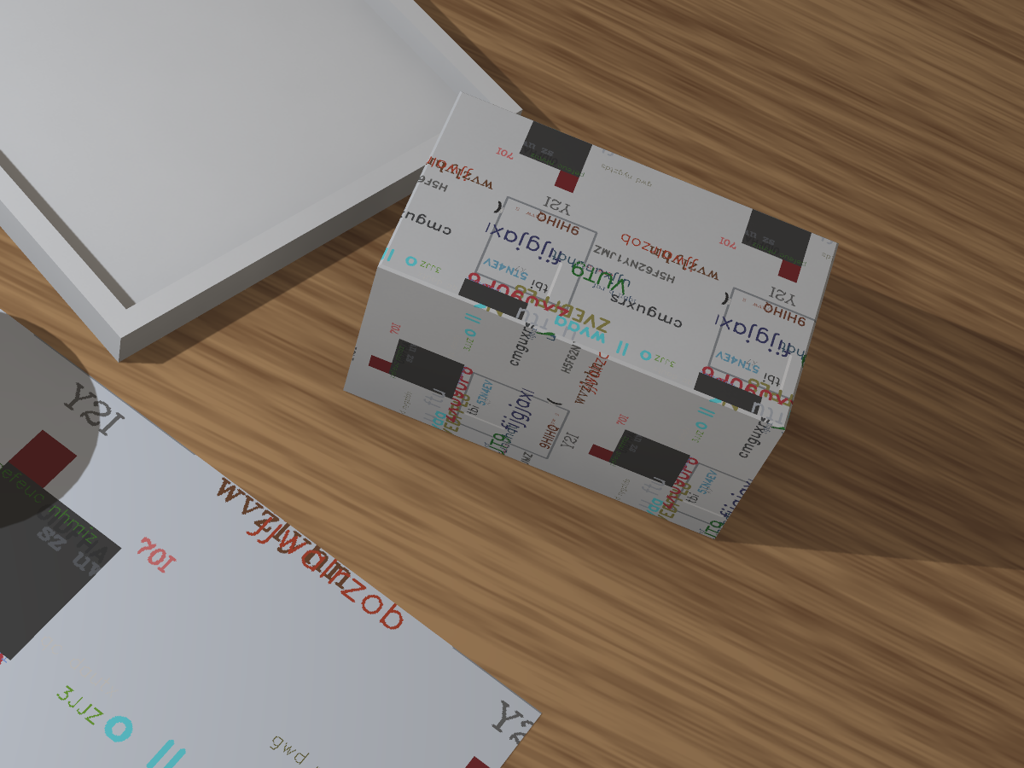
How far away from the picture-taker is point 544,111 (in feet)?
2.297

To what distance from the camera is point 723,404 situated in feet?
1.847

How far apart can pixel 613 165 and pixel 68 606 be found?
20.9cm

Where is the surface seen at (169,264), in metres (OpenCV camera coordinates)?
(-0.109, -0.038, 0.626)

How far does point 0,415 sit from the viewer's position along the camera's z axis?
1.926 feet

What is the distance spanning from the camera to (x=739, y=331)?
578 mm

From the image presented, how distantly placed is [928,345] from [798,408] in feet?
0.197

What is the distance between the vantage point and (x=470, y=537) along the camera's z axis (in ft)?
1.969

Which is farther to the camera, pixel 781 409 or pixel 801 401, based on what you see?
pixel 801 401

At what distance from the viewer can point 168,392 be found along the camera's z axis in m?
0.604

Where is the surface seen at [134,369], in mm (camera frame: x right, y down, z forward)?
(-117, -5, 606)

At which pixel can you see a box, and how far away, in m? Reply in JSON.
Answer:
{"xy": [591, 317], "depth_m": 0.569}

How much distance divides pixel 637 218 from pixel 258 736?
0.620 feet

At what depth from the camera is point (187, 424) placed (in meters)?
0.600

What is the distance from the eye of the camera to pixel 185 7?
0.685 m

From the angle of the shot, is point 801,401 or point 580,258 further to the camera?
point 801,401

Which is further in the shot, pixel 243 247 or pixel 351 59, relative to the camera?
pixel 351 59

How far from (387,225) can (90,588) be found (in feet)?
0.545
